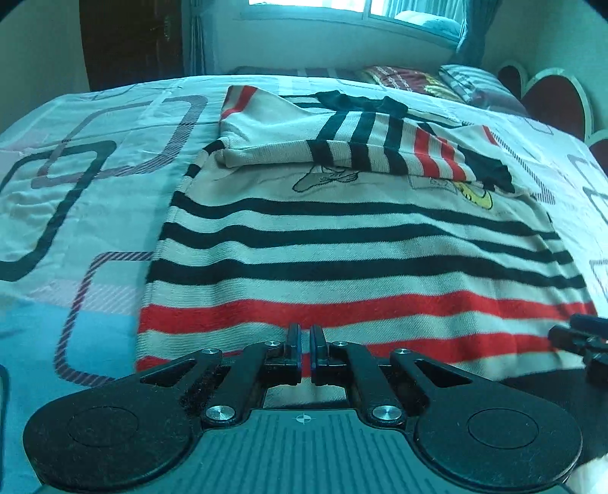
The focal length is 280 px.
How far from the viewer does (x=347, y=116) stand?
0.321 metres

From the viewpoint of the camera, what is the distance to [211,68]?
1.421 metres

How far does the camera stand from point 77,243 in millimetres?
198

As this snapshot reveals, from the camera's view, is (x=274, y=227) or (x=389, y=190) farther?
(x=389, y=190)

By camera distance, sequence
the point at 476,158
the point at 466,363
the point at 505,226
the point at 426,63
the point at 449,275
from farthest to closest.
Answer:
the point at 426,63, the point at 476,158, the point at 505,226, the point at 449,275, the point at 466,363

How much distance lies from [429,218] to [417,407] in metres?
0.204

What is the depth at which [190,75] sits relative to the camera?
1.429 metres

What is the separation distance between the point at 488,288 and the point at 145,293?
26.0 cm

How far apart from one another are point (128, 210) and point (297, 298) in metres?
0.186

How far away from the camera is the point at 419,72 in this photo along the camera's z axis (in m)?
1.349

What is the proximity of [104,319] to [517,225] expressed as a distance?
40.7 centimetres

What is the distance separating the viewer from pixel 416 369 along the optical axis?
80 millimetres

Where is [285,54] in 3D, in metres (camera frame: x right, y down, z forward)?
(-0.129, -1.380, 1.499)

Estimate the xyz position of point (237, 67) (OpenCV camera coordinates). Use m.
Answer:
(-0.455, -1.304, 1.523)

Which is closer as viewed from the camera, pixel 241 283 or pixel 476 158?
pixel 241 283

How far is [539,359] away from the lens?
0.159 metres

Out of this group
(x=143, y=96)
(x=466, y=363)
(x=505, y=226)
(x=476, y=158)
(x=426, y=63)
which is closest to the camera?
(x=466, y=363)

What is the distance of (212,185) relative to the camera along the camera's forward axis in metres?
0.244

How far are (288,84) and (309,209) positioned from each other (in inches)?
13.70

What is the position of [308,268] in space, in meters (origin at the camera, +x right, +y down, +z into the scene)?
(0.002, 0.004, 0.195)

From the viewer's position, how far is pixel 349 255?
20.5cm

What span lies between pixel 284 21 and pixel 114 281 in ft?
6.365
